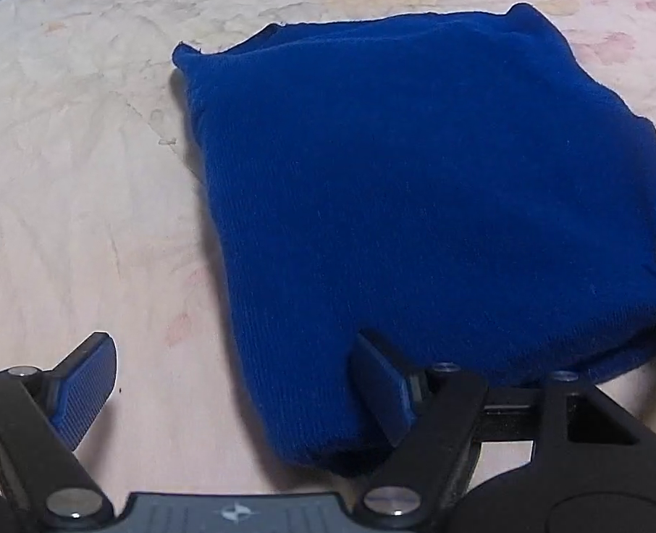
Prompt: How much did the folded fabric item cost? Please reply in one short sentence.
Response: The price of the fabric item cannot be determined from the photo.

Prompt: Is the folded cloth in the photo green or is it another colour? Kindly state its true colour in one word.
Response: Blue

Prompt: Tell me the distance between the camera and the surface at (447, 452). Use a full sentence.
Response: The surface at (447, 452) appears at a camera distance of 0.076 m.

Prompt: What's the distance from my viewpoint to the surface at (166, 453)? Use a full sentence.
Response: The camera depth at the surface at (166, 453) is 0.160 m.

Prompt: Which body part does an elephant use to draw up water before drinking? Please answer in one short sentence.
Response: An elephant uses its trunk to draw up water.

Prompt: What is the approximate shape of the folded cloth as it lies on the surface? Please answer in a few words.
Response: Roughly rectangular, with uneven edges

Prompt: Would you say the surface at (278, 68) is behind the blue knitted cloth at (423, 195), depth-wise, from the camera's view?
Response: Yep

